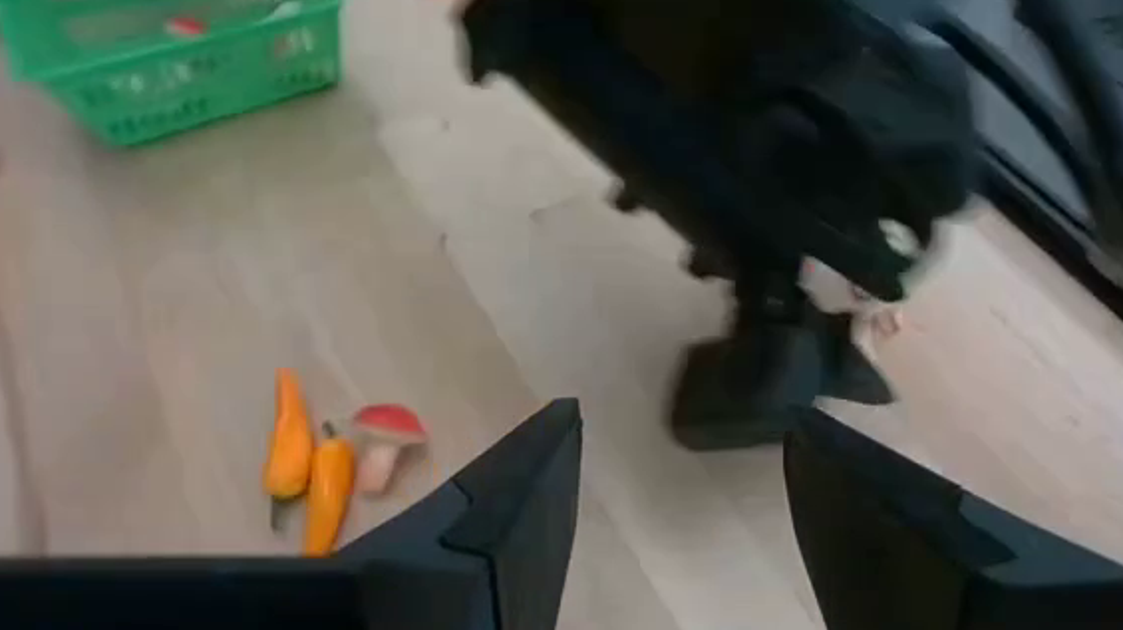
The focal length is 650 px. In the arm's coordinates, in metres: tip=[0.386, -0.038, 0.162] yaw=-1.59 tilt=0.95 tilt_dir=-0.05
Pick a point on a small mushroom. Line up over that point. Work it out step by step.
Small mushroom: pixel (388, 424)
Where the gripper would land: (640, 606)
Error right in the image ≈ -0.101 m
Error up in the image ≈ 0.061 m
Image right, in the arm's axes = (cos(yaw), sin(yaw)) = (cos(-1.59), sin(-1.59)) = (-0.019, -1.000)
Image up, in the arm's axes = (-sin(yaw), cos(yaw)) = (1.000, -0.019)
Move = error right × image right + error up × image up = -0.101 × (-0.019, -1.000) + 0.061 × (1.000, -0.019) = (0.063, 0.100) m
Goal = tip + move = (0.386, -0.038) + (0.063, 0.100) = (0.449, 0.062) m
Length of the move = √(0.063² + 0.100²) = 0.118 m
Lined up to begin with (within 0.02 m)? 0.118 ≥ 0.02, so no
